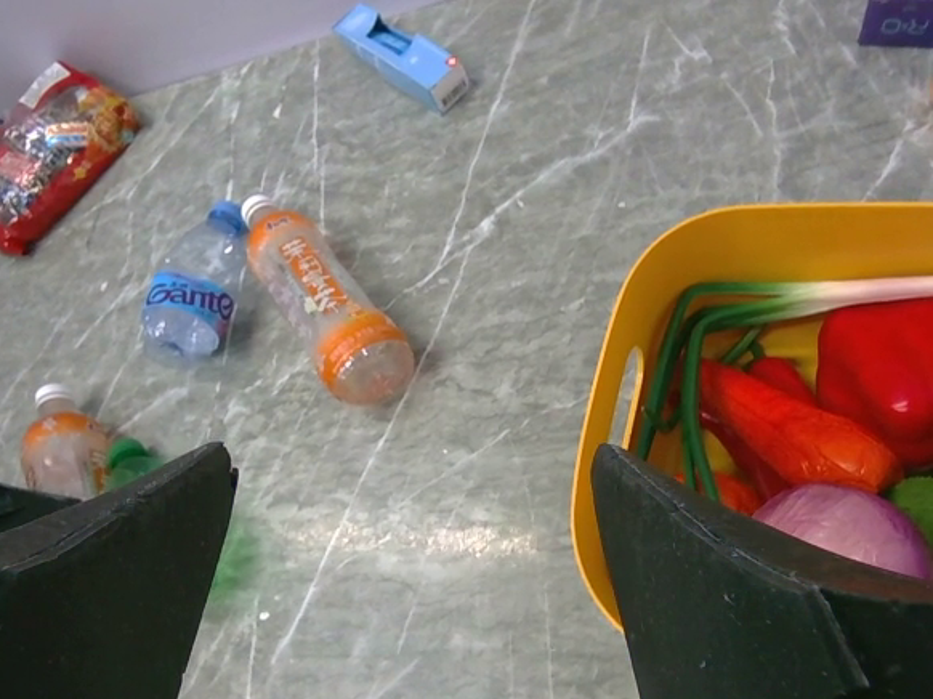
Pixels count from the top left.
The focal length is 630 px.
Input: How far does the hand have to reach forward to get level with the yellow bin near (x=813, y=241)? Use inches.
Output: Roughly 6.4 in.
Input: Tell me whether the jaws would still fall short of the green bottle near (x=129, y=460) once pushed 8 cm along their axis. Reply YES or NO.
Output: YES
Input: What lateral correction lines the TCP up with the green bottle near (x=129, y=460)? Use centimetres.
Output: Best guess: 24.1 cm left.
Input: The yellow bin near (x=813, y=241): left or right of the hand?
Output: Right, I think.
